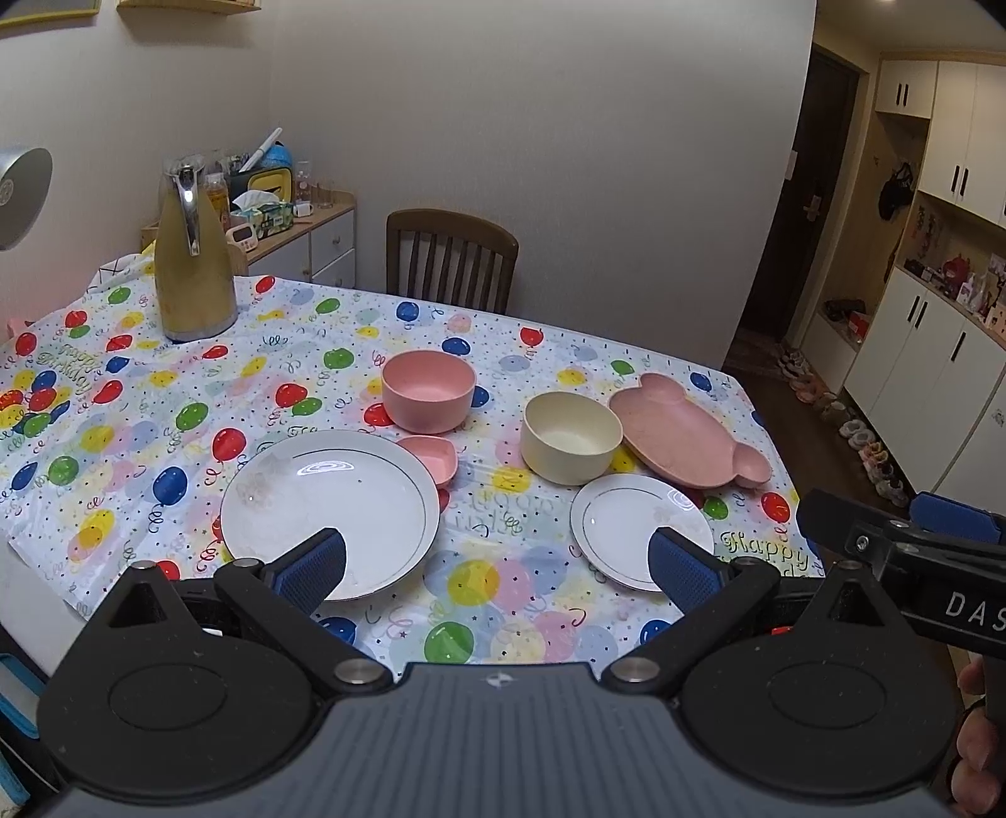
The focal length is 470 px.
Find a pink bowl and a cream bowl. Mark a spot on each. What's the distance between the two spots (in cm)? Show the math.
Pink bowl: pixel (431, 376), depth ≈ 58.5 cm
Cream bowl: pixel (571, 435), depth ≈ 56.2 cm
Gap across the image ≈ 18.6 cm
Depth gap = 58.5 - 56.2 = 2.3 cm
Straight-line distance = √(gap across the image² + depth gap²) = √(18.6² + 2.3²) = 18.7 cm
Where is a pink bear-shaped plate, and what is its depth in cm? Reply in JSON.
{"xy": [668, 430], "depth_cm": 60.8}
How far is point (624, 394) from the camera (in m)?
0.619
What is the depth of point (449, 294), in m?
1.445
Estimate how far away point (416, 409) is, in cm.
50.8
